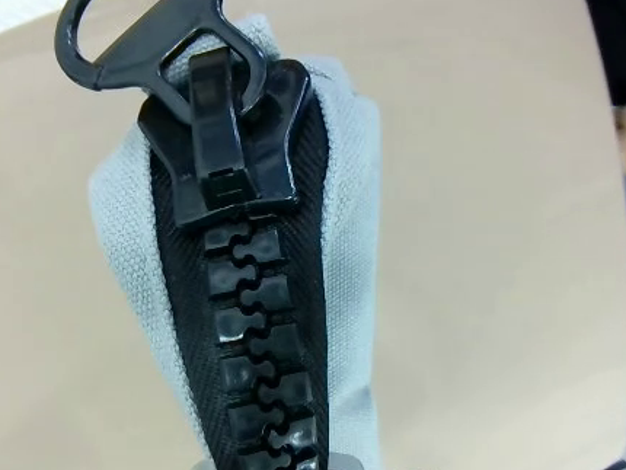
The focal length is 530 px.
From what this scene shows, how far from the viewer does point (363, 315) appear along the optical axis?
0.372 feet

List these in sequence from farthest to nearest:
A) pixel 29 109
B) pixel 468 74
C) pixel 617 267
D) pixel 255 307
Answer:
pixel 617 267 → pixel 468 74 → pixel 29 109 → pixel 255 307

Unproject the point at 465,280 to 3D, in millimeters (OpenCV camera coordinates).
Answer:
(117, 33, 394)

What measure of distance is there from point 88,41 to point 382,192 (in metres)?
0.23

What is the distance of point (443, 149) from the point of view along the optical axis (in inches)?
14.91

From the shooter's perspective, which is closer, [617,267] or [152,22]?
[152,22]

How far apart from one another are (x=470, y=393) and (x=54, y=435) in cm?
33.7

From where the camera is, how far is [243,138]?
0.284ft

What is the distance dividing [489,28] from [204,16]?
13.59 inches

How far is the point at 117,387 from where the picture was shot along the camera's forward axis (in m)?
0.36

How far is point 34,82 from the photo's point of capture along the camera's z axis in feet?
1.07

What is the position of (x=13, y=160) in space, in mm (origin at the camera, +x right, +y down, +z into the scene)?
(-209, -56, 330)

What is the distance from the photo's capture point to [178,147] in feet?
0.29

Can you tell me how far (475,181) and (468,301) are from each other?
92 mm

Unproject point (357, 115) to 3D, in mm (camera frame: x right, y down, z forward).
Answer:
(9, -23, 102)

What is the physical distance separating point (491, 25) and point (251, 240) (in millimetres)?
365

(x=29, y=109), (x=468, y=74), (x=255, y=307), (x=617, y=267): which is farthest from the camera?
(x=617, y=267)

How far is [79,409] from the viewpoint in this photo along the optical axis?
35.8 cm

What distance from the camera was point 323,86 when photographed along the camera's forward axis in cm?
9.9

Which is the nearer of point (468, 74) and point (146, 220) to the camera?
point (146, 220)

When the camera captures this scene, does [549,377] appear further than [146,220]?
Yes

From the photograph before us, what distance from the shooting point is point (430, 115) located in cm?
37.4

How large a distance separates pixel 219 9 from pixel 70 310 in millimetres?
317
